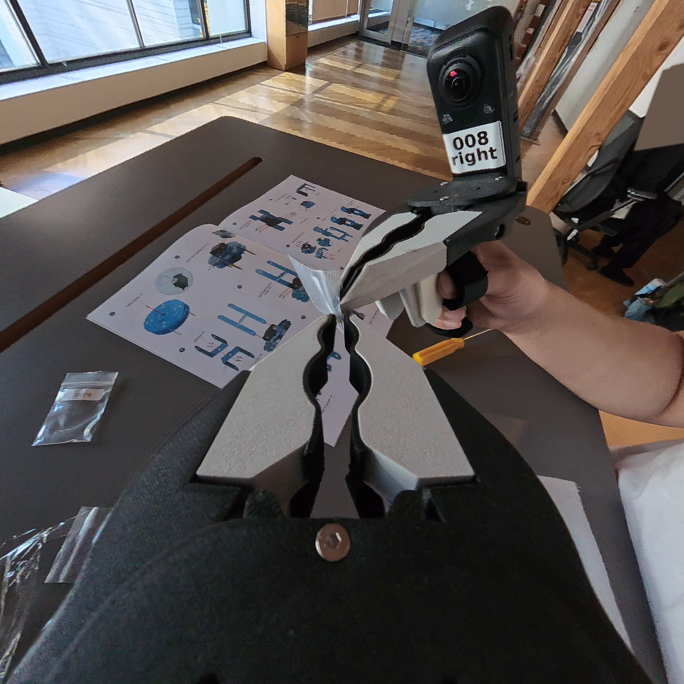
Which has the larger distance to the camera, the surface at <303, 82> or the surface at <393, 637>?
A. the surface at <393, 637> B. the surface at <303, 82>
B. the surface at <303, 82>

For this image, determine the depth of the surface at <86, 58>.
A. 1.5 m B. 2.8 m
B. 2.8 m

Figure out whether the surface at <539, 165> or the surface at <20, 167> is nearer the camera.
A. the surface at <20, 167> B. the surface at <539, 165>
A. the surface at <20, 167>

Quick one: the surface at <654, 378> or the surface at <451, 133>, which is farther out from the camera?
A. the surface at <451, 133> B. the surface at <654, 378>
B. the surface at <654, 378>

